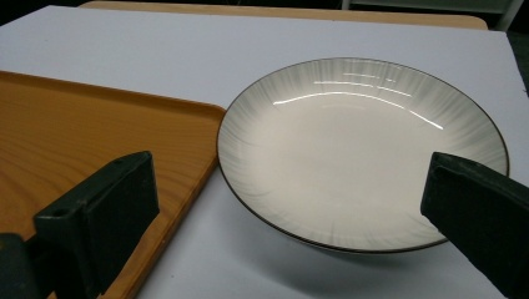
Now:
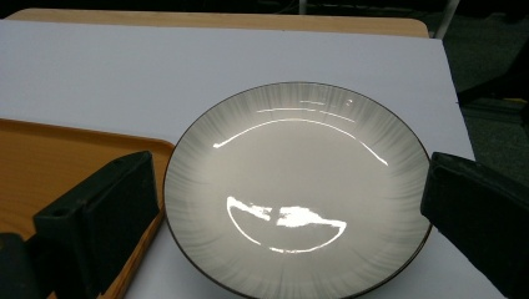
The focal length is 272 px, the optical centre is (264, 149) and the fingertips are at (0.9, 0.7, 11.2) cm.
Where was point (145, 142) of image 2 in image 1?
[196, 106]
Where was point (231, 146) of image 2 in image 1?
[281, 114]
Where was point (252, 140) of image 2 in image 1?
[302, 109]
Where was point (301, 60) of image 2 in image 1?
[351, 46]
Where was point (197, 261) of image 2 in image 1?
[251, 204]
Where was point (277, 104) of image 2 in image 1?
[329, 77]
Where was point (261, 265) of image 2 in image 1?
[312, 220]
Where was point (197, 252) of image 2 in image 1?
[250, 200]
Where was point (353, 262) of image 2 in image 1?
[409, 225]
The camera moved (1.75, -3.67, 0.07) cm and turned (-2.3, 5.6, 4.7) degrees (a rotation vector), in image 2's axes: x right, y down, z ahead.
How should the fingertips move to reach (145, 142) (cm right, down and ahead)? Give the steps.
Match in image 1: (196, 106)
Lens distortion: small
With the camera's turn undone = (196, 106) rotated by (2.3, -5.6, -4.7) degrees = (162, 100)
Shift in y = 100 - 142 = -42 px
Pixels from centre = 100 - 149 = -49 px
Depth = (focal length * move down - pixels from centre * move ahead) / shift = (272 * (-3.67) - (-49) * 0.07) / (-42) = (-998.24 - (-3.43)) / (-42) = -994.81 / (-42) = 23.7 cm
Right of the camera = (x - centre x) * depth / focal length = (145 - 264) * 23.7 / 272 = -10.4 cm
Down from the camera = (y - centre y) * depth / focal length = (142 - 149) * 23.7 / 272 = -0.6 cm
From the fingertips = (right, down, depth) - fingertips = (-10.4, -0.6, 23.7) - (0.9, 0.7, 11.2) = (-11.3, -1.3, 12.5) cm
Is that point where the fingertips would close? no
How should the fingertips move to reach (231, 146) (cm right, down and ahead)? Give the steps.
Match in image 1: (281, 114)
Lens distortion: small
With the camera's turn undone = (281, 114) rotated by (2.3, -5.6, -4.7) degrees = (251, 103)
Shift in y = 103 - 146 = -43 px
Pixels from centre = 103 - 149 = -46 px
Depth = (focal length * move down - pixels from centre * move ahead) / shift = (272 * (-3.67) - (-46) * 0.07) / (-43) = (-998.24 - (-3.22)) / (-43) = -995.02 / (-43) = 23.1 cm
Right of the camera = (x - centre x) * depth / focal length = (231 - 264) * 23.1 / 272 = -2.8 cm
Down from the camera = (y - centre y) * depth / focal length = (146 - 149) * 23.1 / 272 = -0.3 cm
From the fingertips = (right, down, depth) - fingertips = (-2.8, -0.3, 23.1) - (0.9, 0.7, 11.2) = (-3.7, -1.0, 11.9) cm
Is that point where the fingertips would close? no
